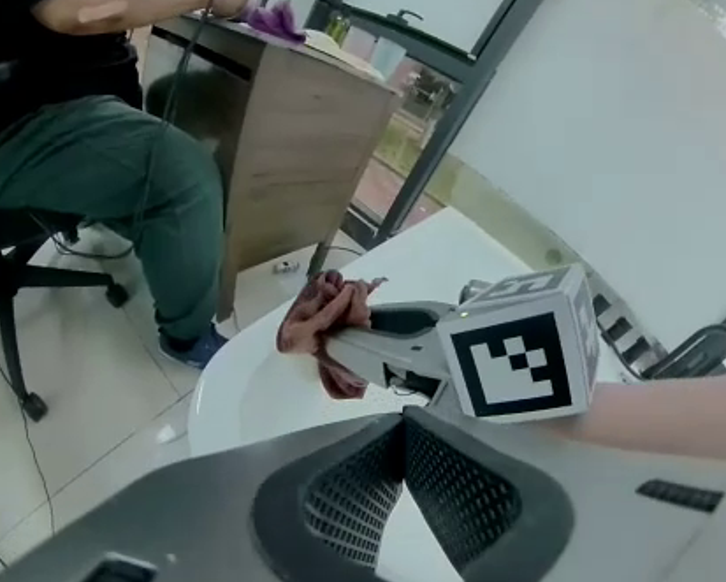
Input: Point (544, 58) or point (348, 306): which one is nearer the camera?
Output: Point (348, 306).
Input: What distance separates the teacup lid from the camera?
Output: Teacup lid not visible.
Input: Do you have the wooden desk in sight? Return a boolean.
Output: True
